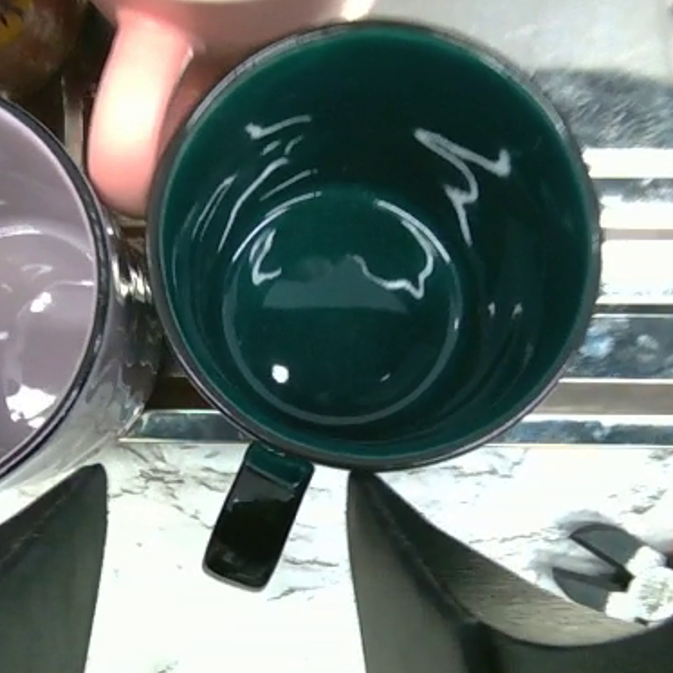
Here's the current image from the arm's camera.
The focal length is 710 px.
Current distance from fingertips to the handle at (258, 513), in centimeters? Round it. Roughly 1 centimeter.
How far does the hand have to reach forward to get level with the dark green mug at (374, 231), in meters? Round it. 0.09 meters along the approach axis.
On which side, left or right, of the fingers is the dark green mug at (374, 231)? Right, I think.
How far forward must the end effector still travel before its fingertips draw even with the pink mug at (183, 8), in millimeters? The pink mug at (183, 8) is 48 millimeters ahead.
